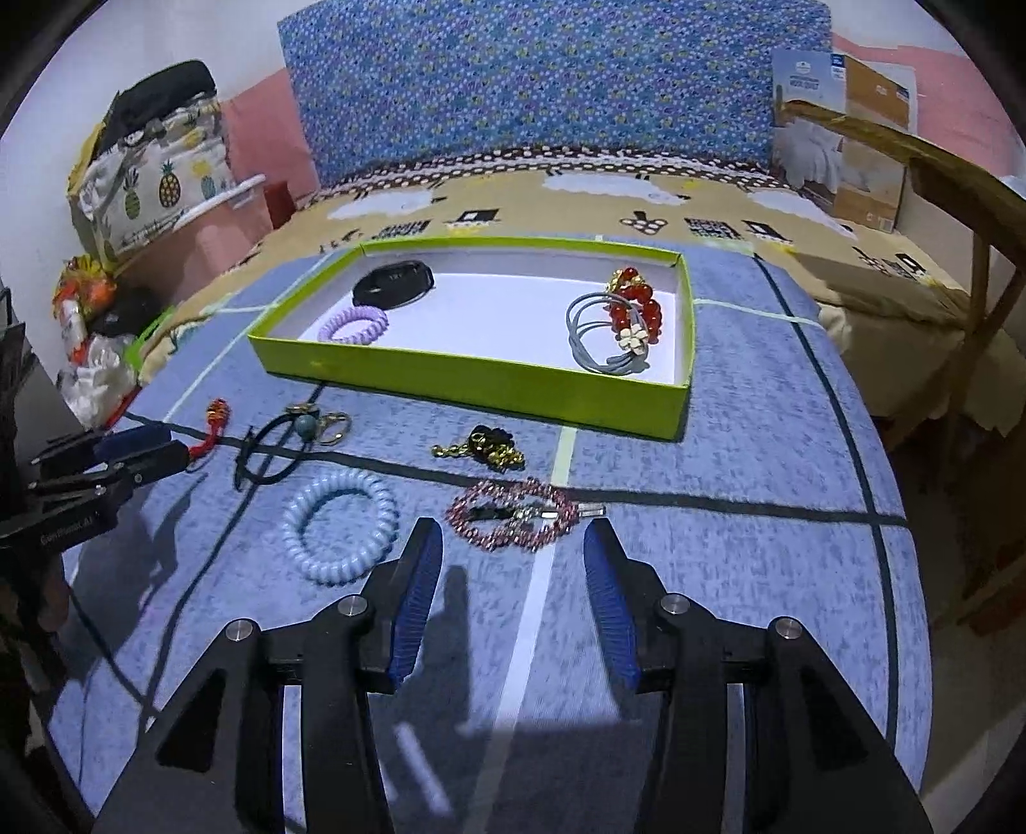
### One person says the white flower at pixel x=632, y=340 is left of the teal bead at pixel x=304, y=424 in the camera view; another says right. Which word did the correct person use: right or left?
right

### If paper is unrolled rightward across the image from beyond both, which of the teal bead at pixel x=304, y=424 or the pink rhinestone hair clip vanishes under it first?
the teal bead

